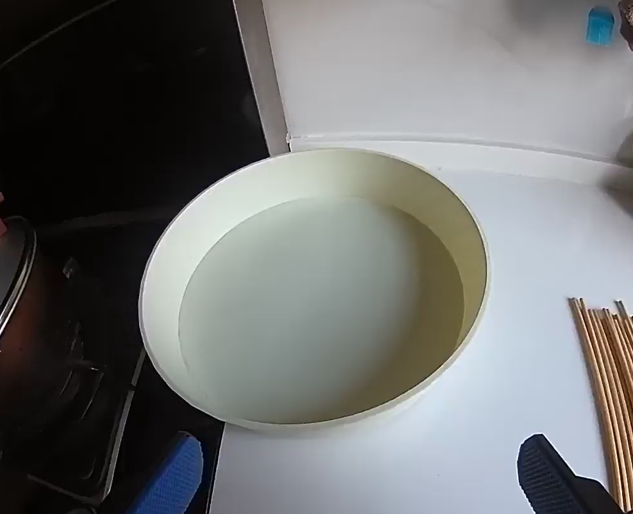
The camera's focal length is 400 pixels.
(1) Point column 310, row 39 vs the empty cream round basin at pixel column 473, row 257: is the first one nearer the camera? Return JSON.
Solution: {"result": false}
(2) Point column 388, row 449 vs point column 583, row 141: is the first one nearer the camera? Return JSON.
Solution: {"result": true}
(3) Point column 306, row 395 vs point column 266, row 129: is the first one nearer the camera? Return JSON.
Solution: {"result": true}
